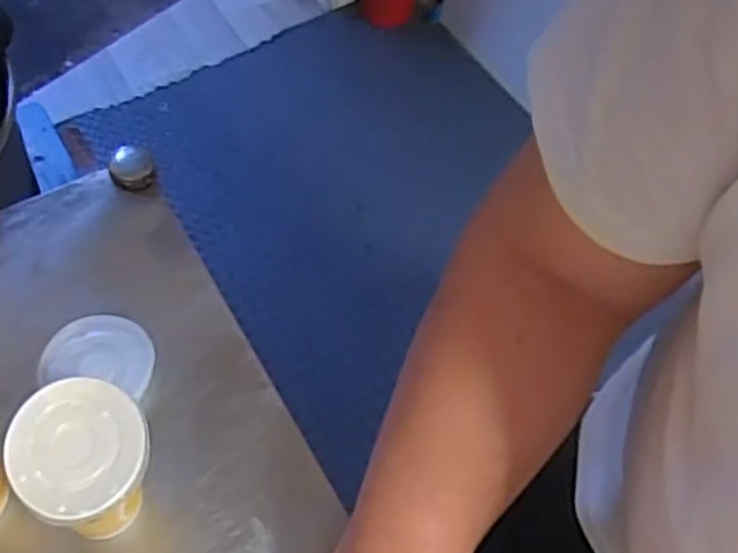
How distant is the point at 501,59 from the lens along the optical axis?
1879 mm

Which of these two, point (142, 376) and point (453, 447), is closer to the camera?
point (453, 447)

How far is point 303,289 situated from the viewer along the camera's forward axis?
1.49m

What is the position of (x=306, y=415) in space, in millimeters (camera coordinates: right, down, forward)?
(-116, 236, 1389)

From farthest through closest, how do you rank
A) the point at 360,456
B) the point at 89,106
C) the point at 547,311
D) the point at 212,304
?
the point at 89,106
the point at 360,456
the point at 212,304
the point at 547,311

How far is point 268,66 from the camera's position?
1.71m

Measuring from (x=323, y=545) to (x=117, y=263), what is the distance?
25.6 cm

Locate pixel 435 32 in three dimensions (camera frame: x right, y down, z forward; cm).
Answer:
(14.8, -57.4, 187.1)

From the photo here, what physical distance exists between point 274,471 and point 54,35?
1.61m

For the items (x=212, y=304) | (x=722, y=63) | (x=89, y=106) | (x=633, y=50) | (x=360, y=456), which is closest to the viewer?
(x=722, y=63)

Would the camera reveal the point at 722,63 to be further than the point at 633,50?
No

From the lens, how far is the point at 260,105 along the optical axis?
1652mm

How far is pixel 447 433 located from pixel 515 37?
162.4 centimetres

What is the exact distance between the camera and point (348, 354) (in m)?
1.45

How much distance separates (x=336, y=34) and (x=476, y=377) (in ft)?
4.91

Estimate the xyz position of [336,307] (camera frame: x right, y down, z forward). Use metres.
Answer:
(-0.069, 0.055, 1.477)

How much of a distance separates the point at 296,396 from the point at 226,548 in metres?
0.91

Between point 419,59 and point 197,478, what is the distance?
57.84 inches

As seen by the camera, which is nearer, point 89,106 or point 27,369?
point 27,369

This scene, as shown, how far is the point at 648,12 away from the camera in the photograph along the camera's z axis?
0.28 metres

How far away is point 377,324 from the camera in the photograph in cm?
147.7

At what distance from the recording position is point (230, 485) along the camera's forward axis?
0.53 meters

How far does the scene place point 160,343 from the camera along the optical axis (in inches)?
22.22
